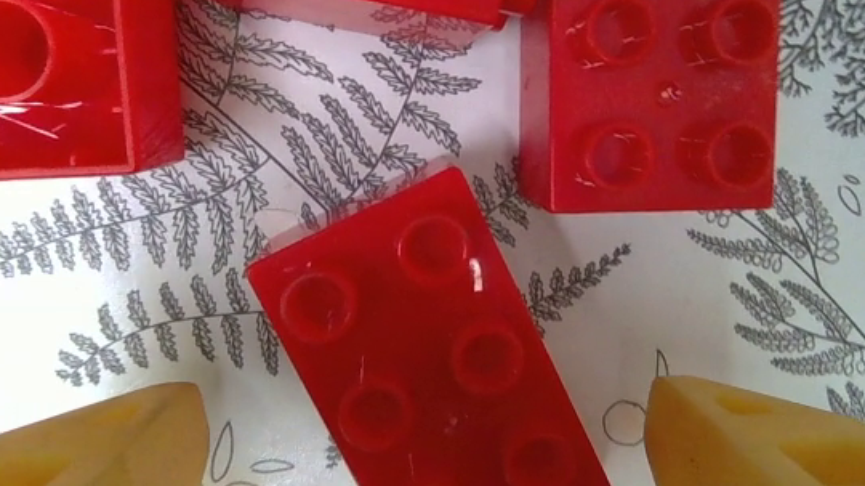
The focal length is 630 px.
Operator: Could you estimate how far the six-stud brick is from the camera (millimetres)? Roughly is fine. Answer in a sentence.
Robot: The six-stud brick has a depth from the camera of 79 millimetres.
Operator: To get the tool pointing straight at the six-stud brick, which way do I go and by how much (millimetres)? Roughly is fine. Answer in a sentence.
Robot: The gripper is lined up with the six-stud brick once it moves 29 millimetres to the right and 55 millimetres up.
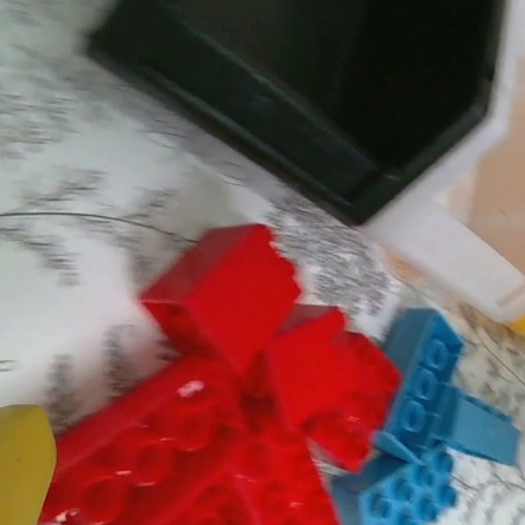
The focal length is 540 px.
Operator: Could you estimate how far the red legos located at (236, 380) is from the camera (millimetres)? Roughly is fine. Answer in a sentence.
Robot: The red legos located at (236, 380) has a depth from the camera of 180 millimetres.
